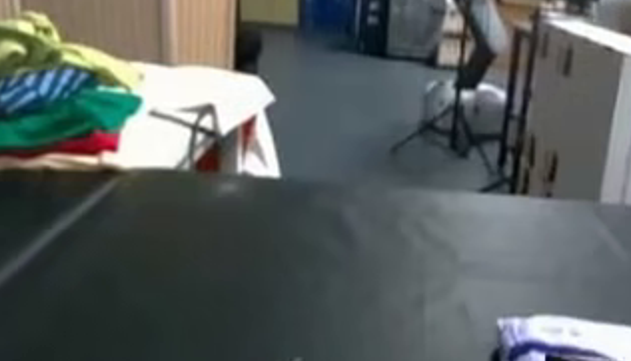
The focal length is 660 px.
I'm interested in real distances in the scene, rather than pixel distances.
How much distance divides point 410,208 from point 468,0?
3.010 meters

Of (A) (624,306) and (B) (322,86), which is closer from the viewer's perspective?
(A) (624,306)

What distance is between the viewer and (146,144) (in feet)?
2.801

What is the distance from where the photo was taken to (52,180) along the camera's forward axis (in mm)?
718

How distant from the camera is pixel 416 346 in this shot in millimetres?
443

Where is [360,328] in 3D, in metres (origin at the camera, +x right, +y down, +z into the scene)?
(0.033, 0.105, 0.464)

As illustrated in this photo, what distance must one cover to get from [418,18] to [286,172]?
3.506m

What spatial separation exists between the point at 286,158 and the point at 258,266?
2.802 meters

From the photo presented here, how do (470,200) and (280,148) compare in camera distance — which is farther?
(280,148)

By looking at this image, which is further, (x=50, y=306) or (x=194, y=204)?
(x=194, y=204)

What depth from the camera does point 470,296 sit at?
1.671ft

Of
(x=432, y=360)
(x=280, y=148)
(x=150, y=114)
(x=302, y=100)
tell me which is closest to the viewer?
(x=432, y=360)

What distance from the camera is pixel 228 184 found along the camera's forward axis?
28.35 inches

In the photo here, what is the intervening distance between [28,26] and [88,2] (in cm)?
149.1

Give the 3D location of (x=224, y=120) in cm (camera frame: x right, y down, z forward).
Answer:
(-13.6, -9.1, 104.9)

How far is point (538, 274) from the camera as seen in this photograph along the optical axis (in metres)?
0.544

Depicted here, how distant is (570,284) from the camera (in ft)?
1.737

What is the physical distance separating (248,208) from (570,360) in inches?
14.30

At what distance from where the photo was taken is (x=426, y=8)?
239.38 inches

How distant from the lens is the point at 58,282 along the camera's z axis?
52.2 centimetres

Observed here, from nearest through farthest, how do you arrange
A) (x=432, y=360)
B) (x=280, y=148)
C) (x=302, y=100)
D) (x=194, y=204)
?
(x=432, y=360) < (x=194, y=204) < (x=280, y=148) < (x=302, y=100)

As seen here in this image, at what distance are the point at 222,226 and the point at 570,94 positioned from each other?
4.210 ft

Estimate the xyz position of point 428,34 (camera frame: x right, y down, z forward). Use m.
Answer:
(1.071, -1.359, 6.137)
